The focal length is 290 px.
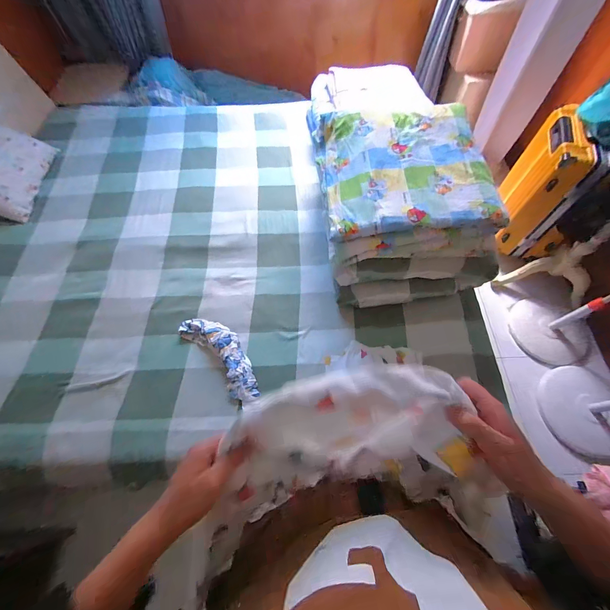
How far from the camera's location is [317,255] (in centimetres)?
119.3

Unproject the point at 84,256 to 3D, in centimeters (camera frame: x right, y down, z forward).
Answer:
(-86.1, -18.9, 114.3)

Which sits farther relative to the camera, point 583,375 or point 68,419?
point 583,375

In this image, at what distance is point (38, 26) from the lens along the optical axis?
1335 mm

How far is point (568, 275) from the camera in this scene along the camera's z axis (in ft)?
5.02

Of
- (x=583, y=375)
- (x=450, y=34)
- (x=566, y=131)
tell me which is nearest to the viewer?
(x=566, y=131)

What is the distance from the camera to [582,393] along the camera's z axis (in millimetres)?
1347

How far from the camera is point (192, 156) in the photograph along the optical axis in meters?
1.44

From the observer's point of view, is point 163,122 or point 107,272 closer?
point 107,272

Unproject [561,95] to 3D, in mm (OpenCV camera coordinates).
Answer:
(1357, -1111, 1552)

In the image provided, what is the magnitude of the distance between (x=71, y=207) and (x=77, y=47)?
0.86 m

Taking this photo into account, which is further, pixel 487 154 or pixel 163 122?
pixel 487 154

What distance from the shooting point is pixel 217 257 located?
3.932 feet

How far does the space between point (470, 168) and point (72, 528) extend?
1.65 metres

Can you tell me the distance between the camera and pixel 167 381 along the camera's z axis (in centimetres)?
95.4

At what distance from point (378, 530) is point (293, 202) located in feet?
4.00

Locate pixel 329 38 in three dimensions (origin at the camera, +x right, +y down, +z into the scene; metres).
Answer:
(0.144, -1.566, 1.723)

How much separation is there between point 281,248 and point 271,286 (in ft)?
0.60

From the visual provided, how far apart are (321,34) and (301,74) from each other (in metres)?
0.23

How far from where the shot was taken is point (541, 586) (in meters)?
0.35

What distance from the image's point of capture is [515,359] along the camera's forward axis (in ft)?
4.83

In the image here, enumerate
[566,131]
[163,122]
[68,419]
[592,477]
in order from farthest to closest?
[163,122] > [566,131] > [592,477] > [68,419]

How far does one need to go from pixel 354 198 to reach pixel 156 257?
0.82 metres
